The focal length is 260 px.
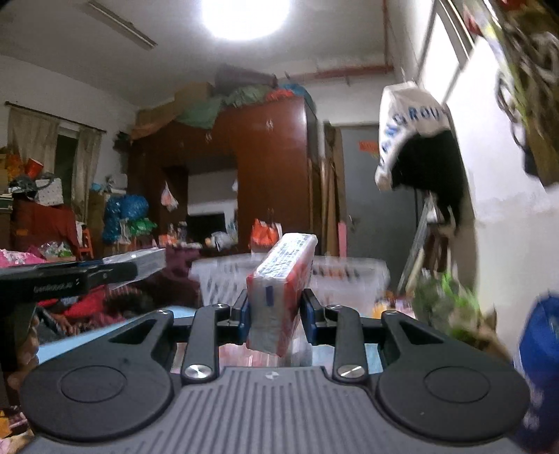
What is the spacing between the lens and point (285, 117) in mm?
2544

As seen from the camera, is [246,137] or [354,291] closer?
[354,291]

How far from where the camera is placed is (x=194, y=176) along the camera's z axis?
3470 millimetres

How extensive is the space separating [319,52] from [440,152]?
243.2cm

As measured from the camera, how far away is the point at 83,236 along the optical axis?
290.3 centimetres

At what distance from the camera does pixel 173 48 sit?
8.162ft

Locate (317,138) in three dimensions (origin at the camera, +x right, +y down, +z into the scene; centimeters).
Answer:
(47.0, -110.7, 286.3)

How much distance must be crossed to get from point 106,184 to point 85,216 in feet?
1.851

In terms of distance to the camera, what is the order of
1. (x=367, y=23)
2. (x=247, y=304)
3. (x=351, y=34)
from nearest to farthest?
(x=247, y=304), (x=367, y=23), (x=351, y=34)

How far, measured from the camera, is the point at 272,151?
2.594 m

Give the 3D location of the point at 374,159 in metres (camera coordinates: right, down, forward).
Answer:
(1.041, -0.789, 2.551)

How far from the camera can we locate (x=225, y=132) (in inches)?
109.74

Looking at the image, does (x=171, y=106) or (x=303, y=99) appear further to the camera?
(x=171, y=106)

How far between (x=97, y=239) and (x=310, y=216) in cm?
284.3

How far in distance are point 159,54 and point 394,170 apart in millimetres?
3268

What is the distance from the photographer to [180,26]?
7.001 feet

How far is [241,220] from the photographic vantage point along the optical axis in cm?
272.0

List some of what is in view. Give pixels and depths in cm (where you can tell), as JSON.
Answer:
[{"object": "wardrobe", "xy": [266, 168], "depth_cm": 262.1}, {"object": "tissue pack", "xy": [280, 286], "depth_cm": 11.5}, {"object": "basket", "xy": [349, 279]}]
